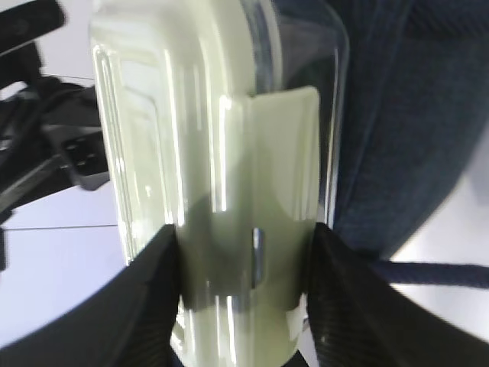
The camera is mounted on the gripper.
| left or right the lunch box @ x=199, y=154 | left |
